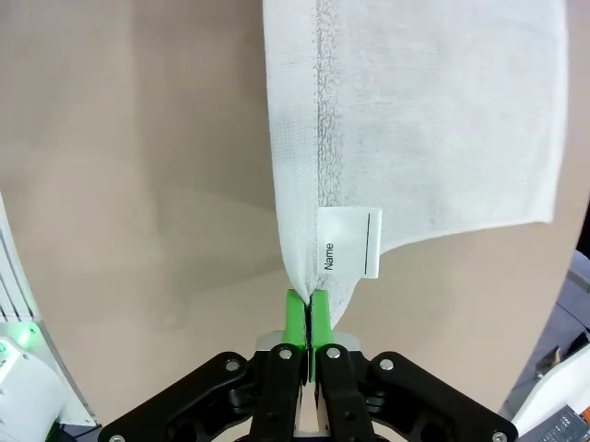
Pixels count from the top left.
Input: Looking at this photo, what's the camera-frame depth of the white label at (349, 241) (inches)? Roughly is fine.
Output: 6 inches
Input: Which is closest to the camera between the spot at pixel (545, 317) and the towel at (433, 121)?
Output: The towel at (433, 121)
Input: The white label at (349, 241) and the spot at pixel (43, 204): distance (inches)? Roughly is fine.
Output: 8 inches
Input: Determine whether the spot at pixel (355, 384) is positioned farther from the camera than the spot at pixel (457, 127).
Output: No
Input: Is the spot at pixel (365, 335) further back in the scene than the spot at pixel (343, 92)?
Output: Yes
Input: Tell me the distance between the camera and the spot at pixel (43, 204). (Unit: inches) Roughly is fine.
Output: 7 inches
